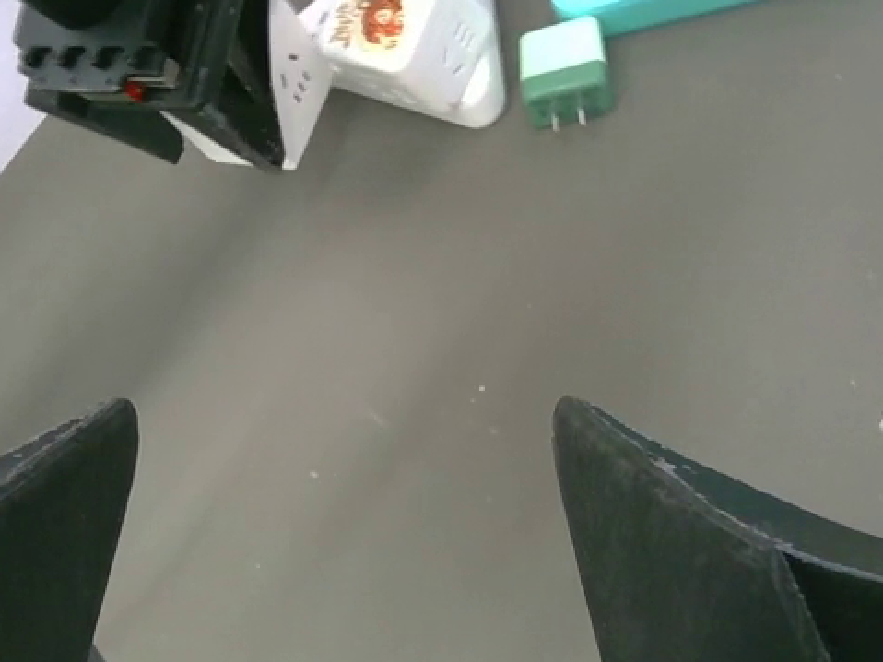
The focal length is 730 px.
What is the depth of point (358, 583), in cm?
32.6
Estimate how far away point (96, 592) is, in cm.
12.7
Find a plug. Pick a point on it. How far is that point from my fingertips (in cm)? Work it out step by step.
Where the fingertips would meet: at (344, 414), depth ≈ 14.9 cm
Plug: at (566, 87), depth ≈ 35.2 cm
Ahead = object depth − fingertip depth = 35.2 − 14.9 = 20.3 cm
Right of the fingertips ≈ 10.3 cm
Down from the fingertips ≈ -13.2 cm
Straight-line distance = √(ahead² + right² + down²) = √(20.3² + 10.3² + (-13.2)²) = 26.3 cm
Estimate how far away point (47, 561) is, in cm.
10.6
